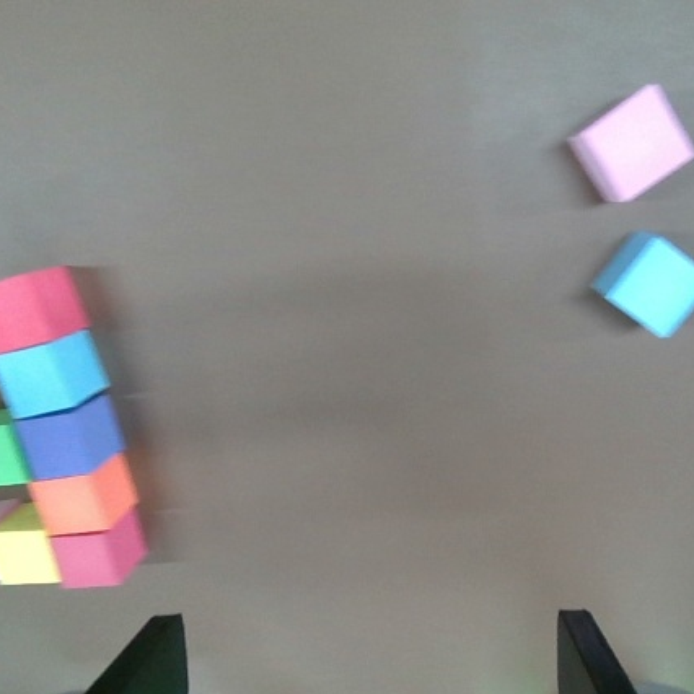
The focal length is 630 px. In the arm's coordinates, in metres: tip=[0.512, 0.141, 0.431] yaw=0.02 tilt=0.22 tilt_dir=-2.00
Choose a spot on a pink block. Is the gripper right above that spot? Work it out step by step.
Pink block: at (636, 145)
Going straight down, the gripper lands at: (443, 313)
Offset right in the image ≈ 0.146 m
Offset up in the image ≈ 0.137 m
Image right, in the arm's axes = (cos(yaw), sin(yaw)) = (cos(0.02), sin(0.02)) = (1.000, 0.020)
Image up, in the arm's axes = (-sin(yaw), cos(yaw)) = (-0.020, 1.000)
Move = offset right * image right + offset up * image up = 0.146 * (1.000, 0.020) + 0.137 * (-0.020, 1.000) = (0.143, 0.140) m
New position = tip + move = (0.512, 0.141) + (0.143, 0.140) = (0.655, 0.281) m
Distance to move = sqrt(0.143^2 + 0.140^2) = 0.200 m
Lined up (within 0.02 m)? 0.200 >= 0.02, so no
